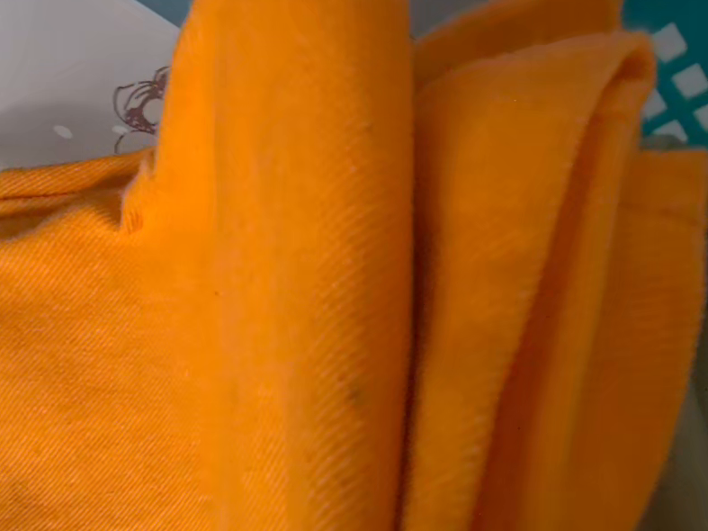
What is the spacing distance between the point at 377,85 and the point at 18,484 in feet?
0.573

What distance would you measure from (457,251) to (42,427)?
16.4 centimetres

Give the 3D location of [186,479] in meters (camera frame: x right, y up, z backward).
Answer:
(-0.046, -0.056, -0.165)

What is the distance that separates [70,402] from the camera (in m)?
0.182

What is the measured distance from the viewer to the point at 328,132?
0.078 metres

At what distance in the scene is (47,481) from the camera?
18.5 centimetres

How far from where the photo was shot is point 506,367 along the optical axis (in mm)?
67

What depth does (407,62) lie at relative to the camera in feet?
0.273

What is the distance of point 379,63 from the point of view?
8.0 cm

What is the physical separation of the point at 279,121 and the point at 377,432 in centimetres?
4.0

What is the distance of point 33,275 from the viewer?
188 mm

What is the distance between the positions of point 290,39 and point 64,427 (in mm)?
146

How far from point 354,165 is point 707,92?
129mm

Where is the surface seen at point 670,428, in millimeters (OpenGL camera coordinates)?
(43, -21, -78)

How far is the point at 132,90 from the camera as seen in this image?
0.372 meters

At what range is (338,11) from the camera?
8.3cm

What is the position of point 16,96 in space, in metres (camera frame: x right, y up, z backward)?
(-0.191, 0.086, -0.379)

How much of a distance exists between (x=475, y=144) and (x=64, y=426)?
15.9 centimetres
